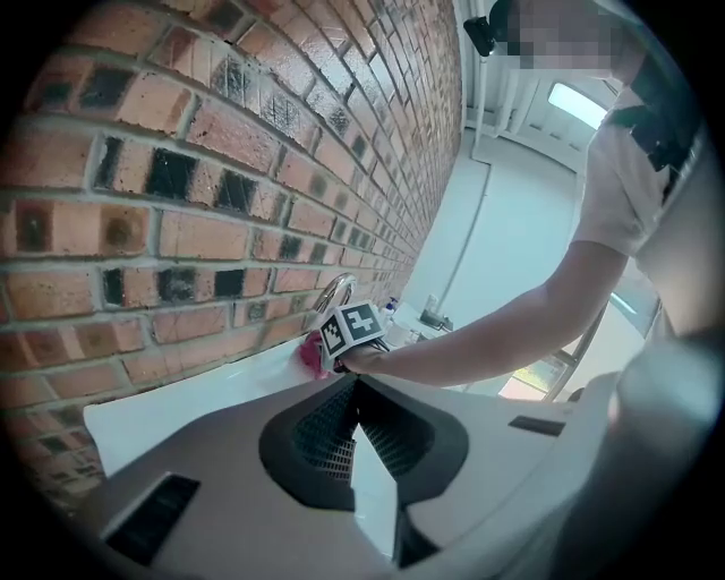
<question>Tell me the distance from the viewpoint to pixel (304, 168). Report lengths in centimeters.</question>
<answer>22.7 cm.</answer>
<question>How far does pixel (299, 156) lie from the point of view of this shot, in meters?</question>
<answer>0.209 m.</answer>
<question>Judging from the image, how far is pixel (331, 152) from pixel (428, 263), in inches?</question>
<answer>59.7 in.</answer>
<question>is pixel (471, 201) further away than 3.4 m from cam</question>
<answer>Nope.</answer>
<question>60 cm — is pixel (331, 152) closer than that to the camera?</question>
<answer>Yep.</answer>
